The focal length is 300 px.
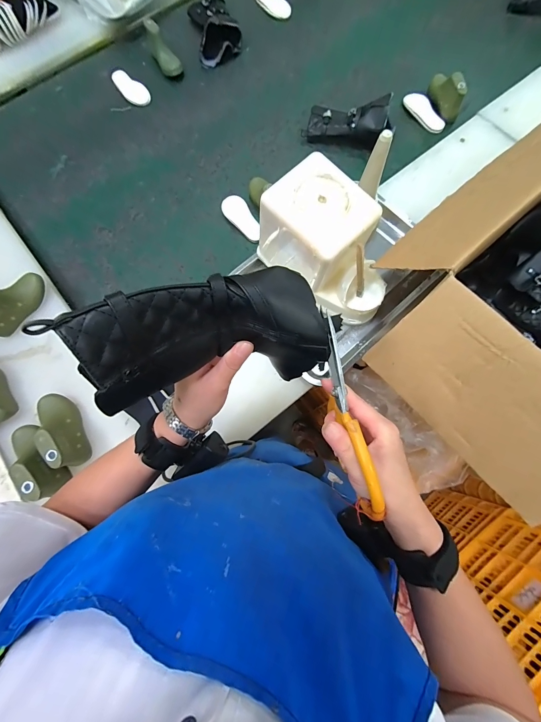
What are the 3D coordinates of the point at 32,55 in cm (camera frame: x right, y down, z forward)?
(-63.2, -81.0, 78.4)

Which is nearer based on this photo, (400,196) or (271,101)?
(400,196)

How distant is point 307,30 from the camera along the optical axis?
2.783 feet

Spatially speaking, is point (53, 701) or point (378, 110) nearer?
point (53, 701)

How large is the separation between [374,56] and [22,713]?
1.266 meters

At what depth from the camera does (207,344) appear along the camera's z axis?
9.87 inches

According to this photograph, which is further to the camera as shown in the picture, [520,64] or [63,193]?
[520,64]

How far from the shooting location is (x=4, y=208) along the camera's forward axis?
0.694 m

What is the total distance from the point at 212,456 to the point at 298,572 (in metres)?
0.171

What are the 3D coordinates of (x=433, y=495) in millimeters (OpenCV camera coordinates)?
(657, 542, 1188)

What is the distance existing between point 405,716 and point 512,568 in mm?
842

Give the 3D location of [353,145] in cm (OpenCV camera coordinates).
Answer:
(20.4, -53.1, 72.8)

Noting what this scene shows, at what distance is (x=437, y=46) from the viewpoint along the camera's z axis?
2.707 feet

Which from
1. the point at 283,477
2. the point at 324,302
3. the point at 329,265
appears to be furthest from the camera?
the point at 324,302

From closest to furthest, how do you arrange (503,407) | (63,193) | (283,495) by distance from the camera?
(283,495) < (503,407) < (63,193)

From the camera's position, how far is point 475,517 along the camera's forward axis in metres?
0.942

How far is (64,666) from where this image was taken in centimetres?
13.0

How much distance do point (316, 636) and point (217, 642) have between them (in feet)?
0.173

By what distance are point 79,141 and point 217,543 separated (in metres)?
0.985

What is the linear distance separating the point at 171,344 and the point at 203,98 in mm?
895

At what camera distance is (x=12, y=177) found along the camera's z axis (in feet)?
2.347

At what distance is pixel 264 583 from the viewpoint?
0.172 meters

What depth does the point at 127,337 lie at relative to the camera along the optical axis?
0.640 feet
